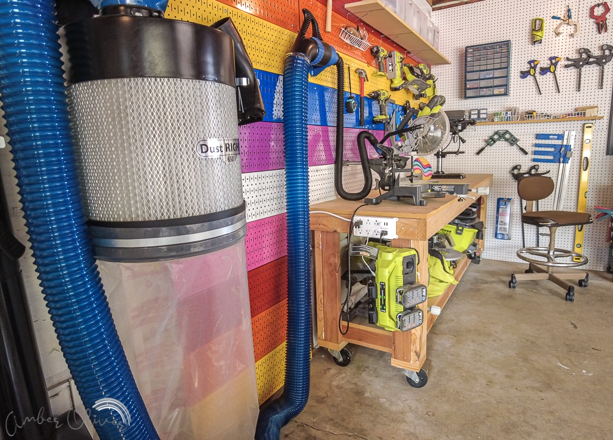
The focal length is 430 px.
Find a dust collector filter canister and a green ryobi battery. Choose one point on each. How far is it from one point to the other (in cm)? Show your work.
Dust collector filter canister: at (155, 138), depth ≈ 104.9 cm
Green ryobi battery: at (398, 289), depth ≈ 185.0 cm
Gap in the image plane ≈ 90.3 cm
Depth gap = 185.0 − 104.9 = 80.1 cm
Straight-line distance = √(gap in the image plane² + depth gap²) = √(90.3² + 80.1²) = 120.7 cm
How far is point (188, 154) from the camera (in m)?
1.08
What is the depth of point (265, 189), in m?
1.94
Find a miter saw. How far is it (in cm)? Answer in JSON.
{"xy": [400, 156], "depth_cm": 227.1}
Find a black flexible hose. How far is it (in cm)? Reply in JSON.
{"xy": [341, 146], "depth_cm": 229.4}
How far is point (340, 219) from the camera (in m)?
2.06
